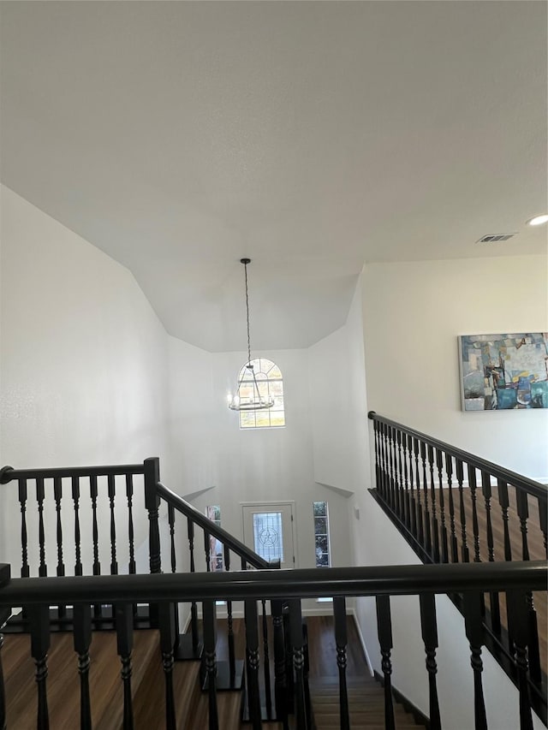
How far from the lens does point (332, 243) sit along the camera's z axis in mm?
3820

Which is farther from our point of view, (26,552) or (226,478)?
(226,478)

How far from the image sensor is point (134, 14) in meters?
1.48

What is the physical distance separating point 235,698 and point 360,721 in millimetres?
1180

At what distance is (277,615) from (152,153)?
283 cm

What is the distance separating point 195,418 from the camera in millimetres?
6531

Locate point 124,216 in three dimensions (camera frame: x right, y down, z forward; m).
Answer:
(-1.24, -1.24, 3.07)

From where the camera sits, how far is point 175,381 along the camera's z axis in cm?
633

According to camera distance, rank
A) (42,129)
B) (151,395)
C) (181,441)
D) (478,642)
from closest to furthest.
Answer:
(478,642), (42,129), (151,395), (181,441)

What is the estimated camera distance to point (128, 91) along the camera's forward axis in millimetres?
1832

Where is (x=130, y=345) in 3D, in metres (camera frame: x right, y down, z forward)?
(-1.73, -0.24, 4.46)

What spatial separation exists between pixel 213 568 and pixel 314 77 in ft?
22.5

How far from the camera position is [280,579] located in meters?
1.04

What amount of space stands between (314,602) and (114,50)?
7619 millimetres

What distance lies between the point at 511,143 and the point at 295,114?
142 centimetres

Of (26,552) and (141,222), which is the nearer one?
(26,552)

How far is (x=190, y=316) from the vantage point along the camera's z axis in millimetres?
5621

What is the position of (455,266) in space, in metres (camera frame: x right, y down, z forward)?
(2.13, -1.16, 4.36)

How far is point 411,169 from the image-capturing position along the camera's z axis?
8.41 ft

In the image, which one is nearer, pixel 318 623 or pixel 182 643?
pixel 182 643

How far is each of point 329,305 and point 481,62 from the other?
362cm

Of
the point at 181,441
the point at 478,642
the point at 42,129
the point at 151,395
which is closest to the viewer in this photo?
the point at 478,642

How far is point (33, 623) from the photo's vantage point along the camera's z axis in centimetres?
108
